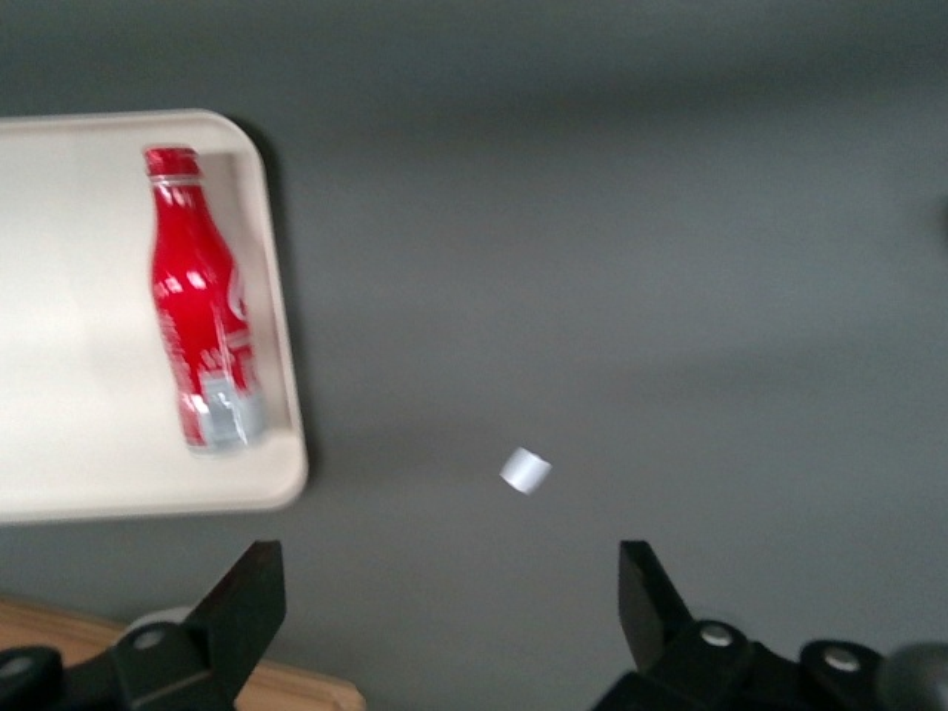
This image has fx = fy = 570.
The bottle is roughly 4.9 cm across.
The scrap is roughly 2.9 cm across.
The estimated length of the bottle is 18.2 cm.
Comparing how far the scrap and the bottle are from the camera, the farther is the scrap.
The range from the camera to the tray is 41.0 cm.
